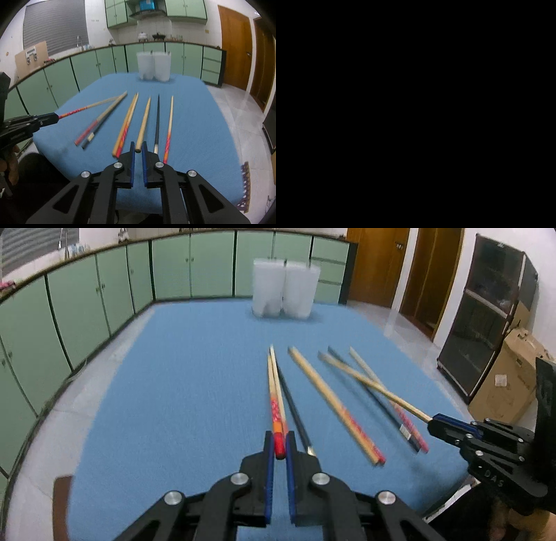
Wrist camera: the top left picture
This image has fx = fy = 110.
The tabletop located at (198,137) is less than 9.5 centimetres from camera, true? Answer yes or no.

No.

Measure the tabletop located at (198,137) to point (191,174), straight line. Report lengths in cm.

14.6 centimetres.

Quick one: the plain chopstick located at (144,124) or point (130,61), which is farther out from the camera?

Point (130,61).

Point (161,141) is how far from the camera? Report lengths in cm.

19.4 centimetres.

